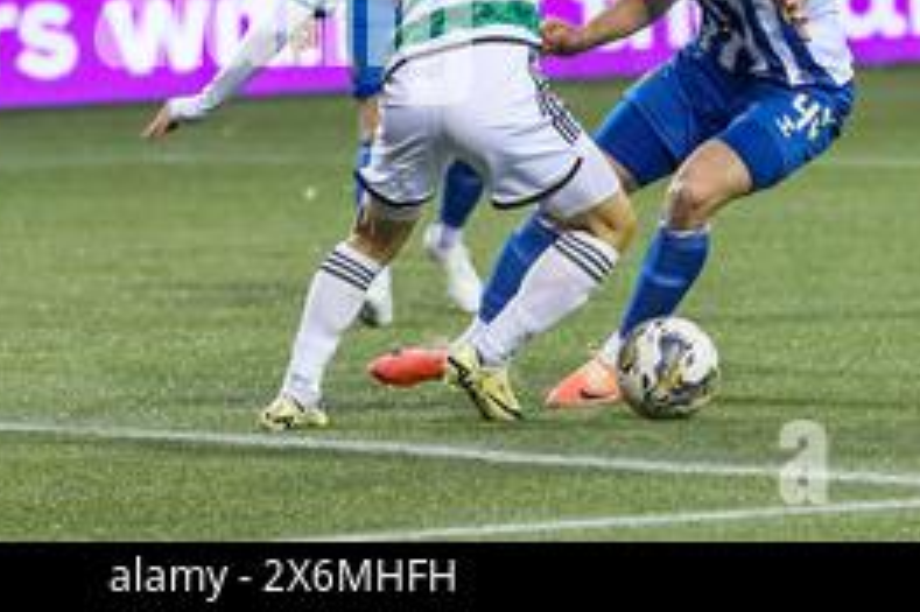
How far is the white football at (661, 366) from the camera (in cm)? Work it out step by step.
Endpoints: (667, 316), (667, 419)
Physical size ≈ 30.3 cm
Size in pixels = 419 − 316 = 103 px
Focal length ≈ 3970 px
Depth = focal length × physical size ÷ size in pixels = 3970 × 30.3 ÷ 103 = 1167.9 cm
